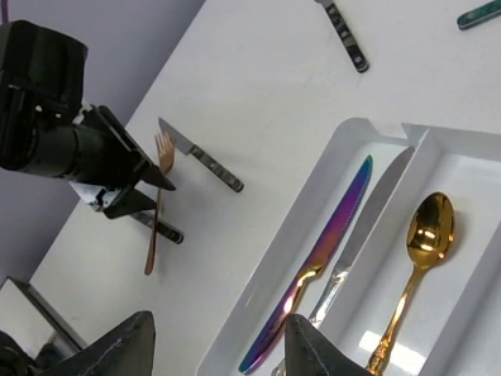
Operator: Along the approach axis only, how far from the fingertips to the iridescent knife at column 328, row 243, in mm?
Robot: 202 millimetres
Operator: Please find the distance between the white plastic tray at column 482, row 313 and the gripper's fingertips. I need it in mm.
Robot: 241 millimetres
Operator: Q: how far are the fingertips from the gold spoon at column 432, row 227, in mm?
Robot: 252 millimetres
Operator: Please say distance from gripper finger tip until the silver knife at column 378, row 196. I need it in mm.
Robot: 298 millimetres
Operator: To center the gripper on the iridescent knife at column 328, row 243, go left or right?
Robot: Right
